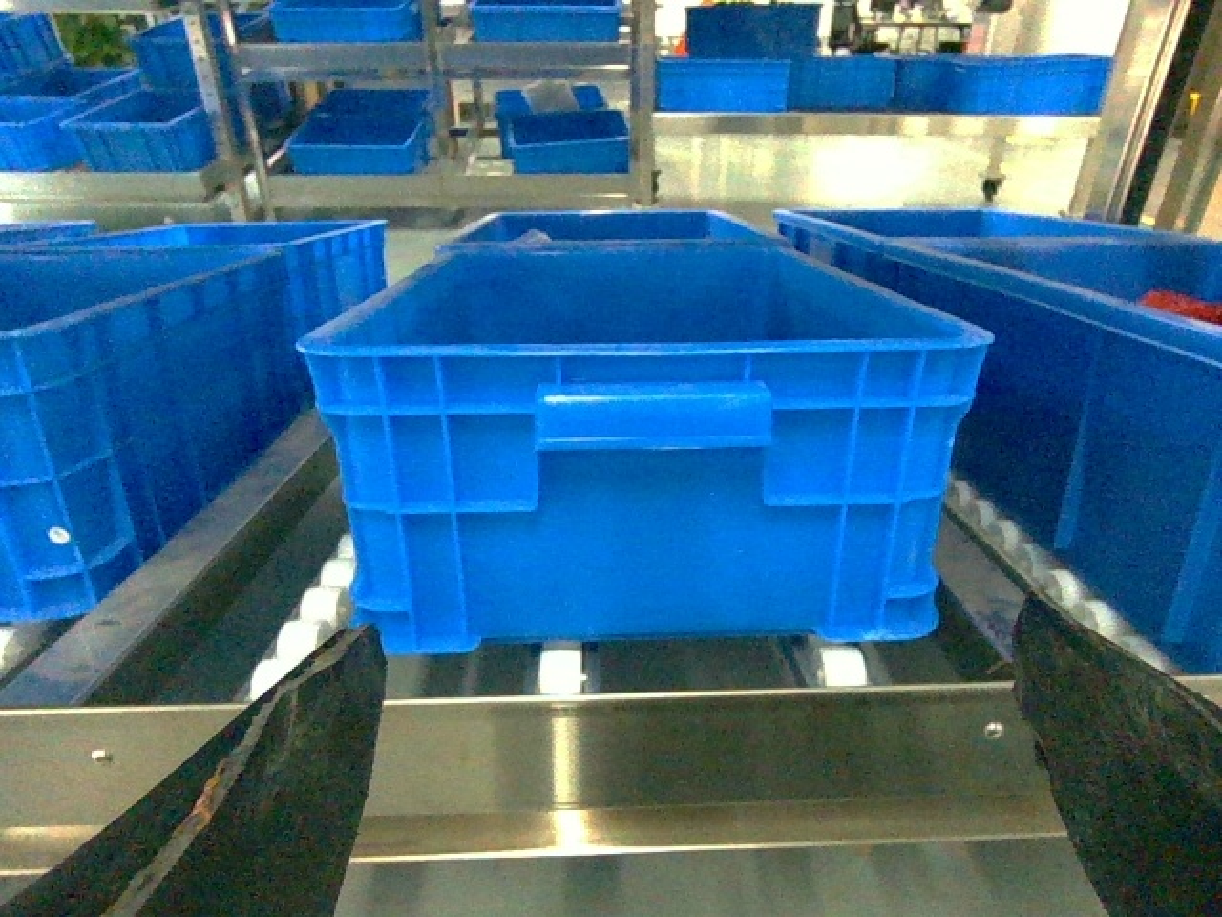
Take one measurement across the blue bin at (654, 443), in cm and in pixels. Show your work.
Physical size: about 28.4 cm
Endpoints: (339, 452), (954, 435)
Size in the image = sqrt((954 - 339)^2 + (452 - 435)^2) = 615 px
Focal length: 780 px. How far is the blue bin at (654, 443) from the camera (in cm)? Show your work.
Depth = focal length * physical size / size in the image = 780 * 28.4 / 615 = 36.0 cm
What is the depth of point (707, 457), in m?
0.352
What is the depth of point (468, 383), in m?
0.334
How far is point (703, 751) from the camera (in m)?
0.349
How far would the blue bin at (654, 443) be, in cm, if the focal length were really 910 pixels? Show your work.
Depth = focal length * physical size / size in the image = 910 * 28.4 / 615 = 42.0 cm
